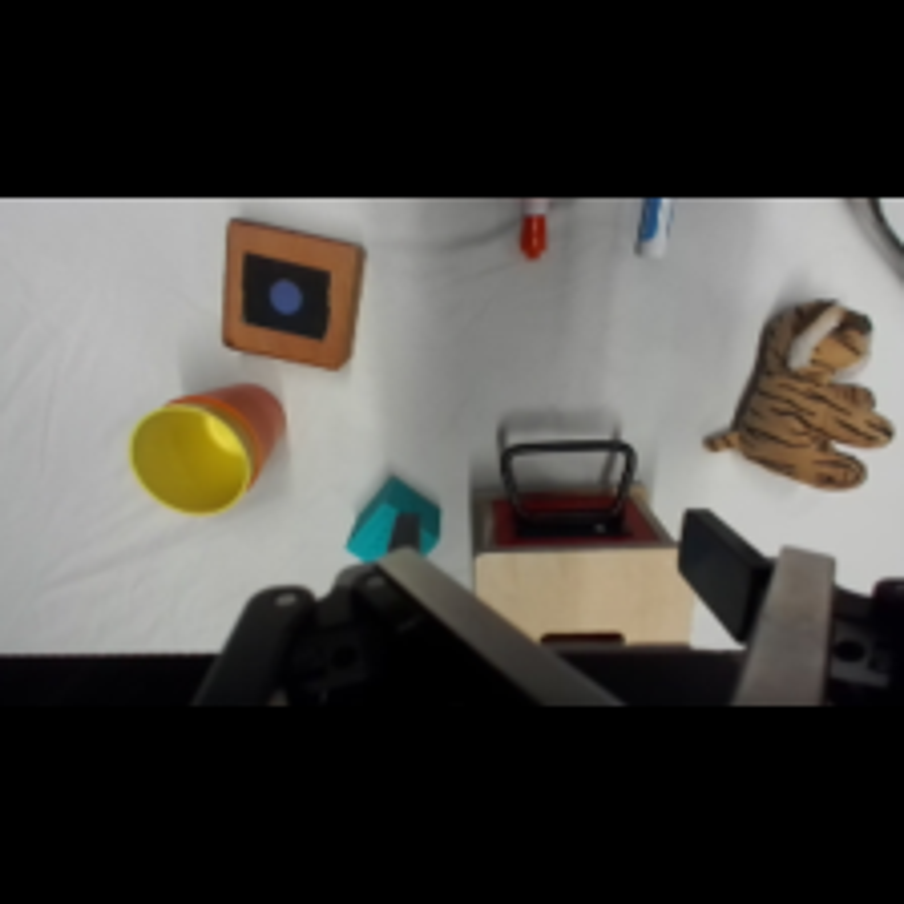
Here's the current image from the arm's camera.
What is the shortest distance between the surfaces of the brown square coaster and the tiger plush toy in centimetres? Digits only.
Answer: 30.0
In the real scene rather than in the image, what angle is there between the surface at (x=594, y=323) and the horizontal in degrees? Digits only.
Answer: 0
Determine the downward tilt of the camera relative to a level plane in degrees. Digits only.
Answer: 70
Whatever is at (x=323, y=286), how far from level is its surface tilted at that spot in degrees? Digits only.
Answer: 0
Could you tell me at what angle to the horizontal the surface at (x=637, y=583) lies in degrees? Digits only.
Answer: 3
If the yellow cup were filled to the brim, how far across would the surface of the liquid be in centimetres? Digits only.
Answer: 7.5
